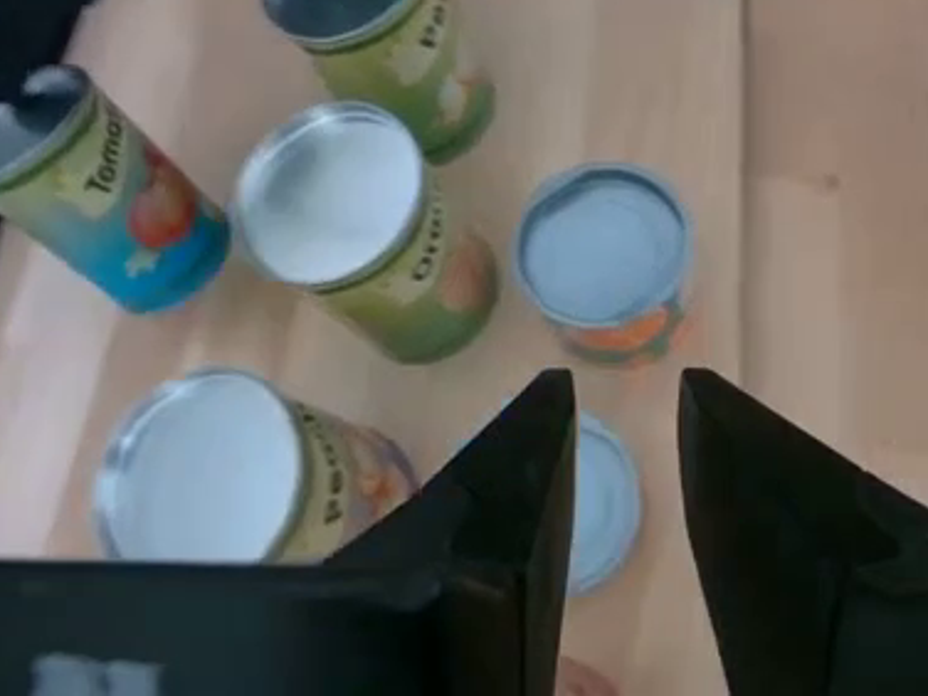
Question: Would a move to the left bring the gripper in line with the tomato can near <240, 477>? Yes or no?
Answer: yes

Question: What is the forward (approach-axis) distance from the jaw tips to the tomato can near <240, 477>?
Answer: 103 millimeters

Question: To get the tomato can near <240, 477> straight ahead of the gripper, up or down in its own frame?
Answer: down

